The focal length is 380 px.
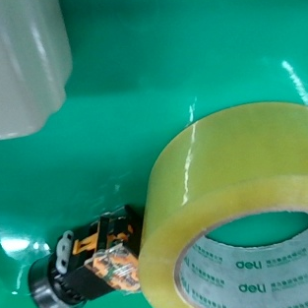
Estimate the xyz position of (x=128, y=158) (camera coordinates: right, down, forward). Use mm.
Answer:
(-12, 3, 182)

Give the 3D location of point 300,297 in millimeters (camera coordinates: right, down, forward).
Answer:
(73, 71, 182)

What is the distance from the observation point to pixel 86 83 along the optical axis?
0.526 ft

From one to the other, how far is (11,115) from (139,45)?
60mm

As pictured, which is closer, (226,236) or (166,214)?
(166,214)

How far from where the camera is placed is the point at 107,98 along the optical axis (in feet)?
0.538

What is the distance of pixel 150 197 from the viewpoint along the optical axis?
167 mm

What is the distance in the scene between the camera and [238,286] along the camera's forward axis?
0.636ft

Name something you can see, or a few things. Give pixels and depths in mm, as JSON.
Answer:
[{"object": "white printed core", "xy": [275, 224], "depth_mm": 204}, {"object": "green tray", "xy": [149, 68], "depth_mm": 155}]

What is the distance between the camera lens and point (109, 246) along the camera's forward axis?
0.183 meters

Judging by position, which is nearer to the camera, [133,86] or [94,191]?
[133,86]

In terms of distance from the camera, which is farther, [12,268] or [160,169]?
[12,268]

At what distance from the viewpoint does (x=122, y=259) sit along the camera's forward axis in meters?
0.183

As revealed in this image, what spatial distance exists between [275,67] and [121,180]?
89 millimetres

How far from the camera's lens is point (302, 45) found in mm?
146

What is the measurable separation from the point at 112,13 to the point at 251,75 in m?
0.059

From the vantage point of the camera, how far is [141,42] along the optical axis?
14.9 cm

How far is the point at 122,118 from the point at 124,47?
0.032 meters
